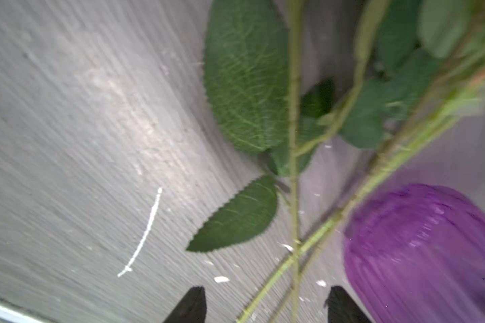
<question>Looking through the camera, which side of the purple vase at 476,318 does the stem at 295,15 not sit on, right or left?</question>
<answer>Right</answer>
<question>Going sideways from the left border of the picture to the stem at 295,15, would the path cross the purple vase at 476,318's horizontal position?</question>
<answer>No</answer>
